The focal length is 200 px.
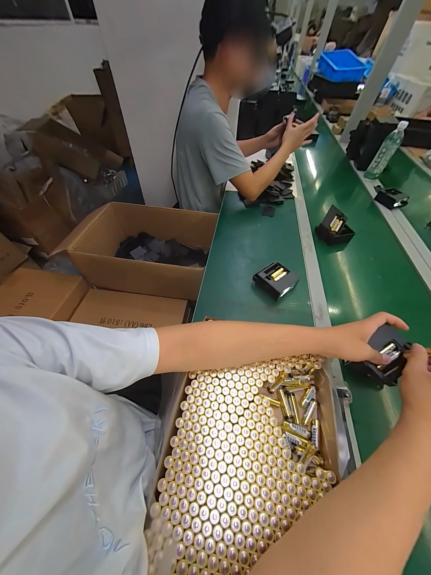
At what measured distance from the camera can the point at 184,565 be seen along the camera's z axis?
236 mm

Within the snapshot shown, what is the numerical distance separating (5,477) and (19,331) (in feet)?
0.46

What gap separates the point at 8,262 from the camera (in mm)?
1207

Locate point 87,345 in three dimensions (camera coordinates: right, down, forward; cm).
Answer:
(-16.7, 7.6, 26.0)

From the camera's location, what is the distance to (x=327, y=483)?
277 millimetres

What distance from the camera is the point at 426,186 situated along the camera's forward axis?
1.13 meters

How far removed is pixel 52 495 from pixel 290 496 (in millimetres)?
285

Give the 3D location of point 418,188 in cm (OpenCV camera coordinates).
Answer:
(117.6, -57.4, 115.7)

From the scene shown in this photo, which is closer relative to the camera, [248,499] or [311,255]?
[248,499]

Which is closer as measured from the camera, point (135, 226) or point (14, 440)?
point (14, 440)

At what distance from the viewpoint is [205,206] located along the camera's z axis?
96.8cm

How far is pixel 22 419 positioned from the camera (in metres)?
0.18

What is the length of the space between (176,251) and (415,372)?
0.88m

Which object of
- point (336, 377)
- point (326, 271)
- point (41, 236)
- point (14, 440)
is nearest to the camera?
point (14, 440)

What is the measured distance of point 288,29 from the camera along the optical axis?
636 mm

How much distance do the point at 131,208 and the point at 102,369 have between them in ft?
2.64

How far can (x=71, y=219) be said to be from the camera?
1363 mm

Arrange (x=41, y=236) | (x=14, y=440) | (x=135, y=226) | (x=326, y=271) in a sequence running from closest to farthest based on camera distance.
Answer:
(x=14, y=440), (x=326, y=271), (x=135, y=226), (x=41, y=236)

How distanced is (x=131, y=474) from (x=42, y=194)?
1726mm

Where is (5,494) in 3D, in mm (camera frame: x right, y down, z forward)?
(-152, 150, 145)

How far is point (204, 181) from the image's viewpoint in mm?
860

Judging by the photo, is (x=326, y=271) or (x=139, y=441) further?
(x=326, y=271)

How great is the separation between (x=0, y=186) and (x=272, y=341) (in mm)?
1659
